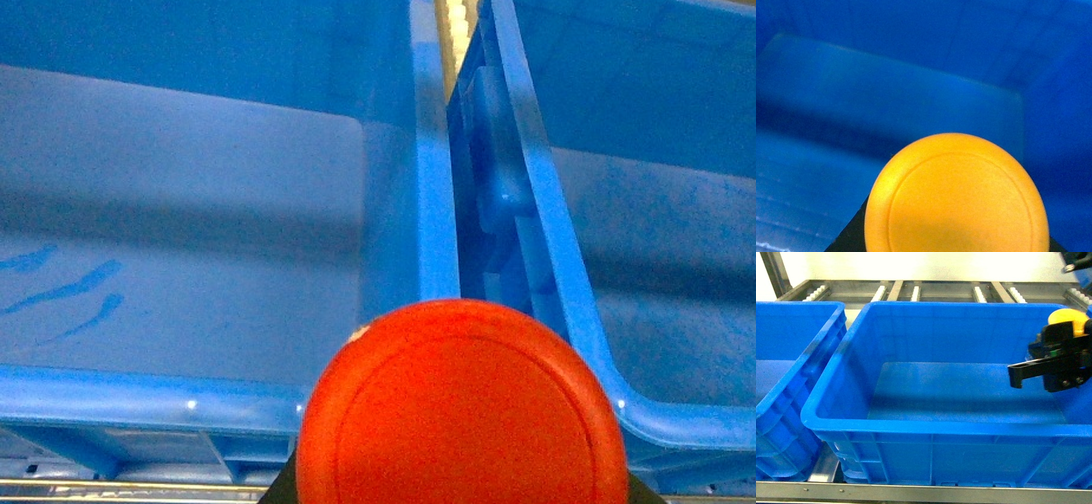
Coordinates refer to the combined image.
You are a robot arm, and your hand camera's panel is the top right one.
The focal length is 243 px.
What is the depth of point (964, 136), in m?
0.068
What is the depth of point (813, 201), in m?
0.274
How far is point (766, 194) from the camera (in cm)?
27.2
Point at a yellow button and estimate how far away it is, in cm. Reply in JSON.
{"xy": [957, 198], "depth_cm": 6.3}
